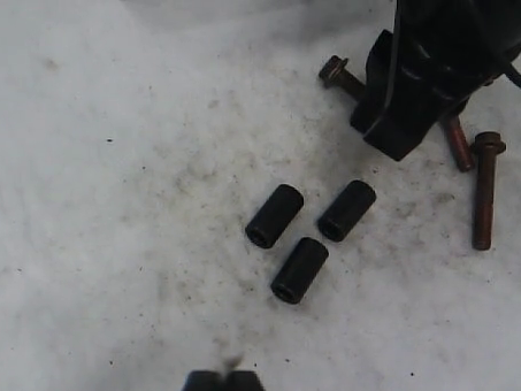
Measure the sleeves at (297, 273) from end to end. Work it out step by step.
Physical size ≈ 3.7 cm
Edge pixels: (280, 300), (318, 242)
Size in pixels = √((318 - 280)² + (300 - 242)²) = 69 px
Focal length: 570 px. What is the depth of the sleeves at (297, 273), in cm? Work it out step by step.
Distance from the camera = focal length × physical size / size in pixels = 570 × 3.7 / 69 = 30.6 cm
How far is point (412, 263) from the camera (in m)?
0.330
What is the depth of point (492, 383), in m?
0.320
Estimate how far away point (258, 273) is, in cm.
30.7
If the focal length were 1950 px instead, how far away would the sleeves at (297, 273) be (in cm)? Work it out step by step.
Distance from the camera = focal length × physical size / size in pixels = 1950 × 3.7 / 69 = 104.6 cm
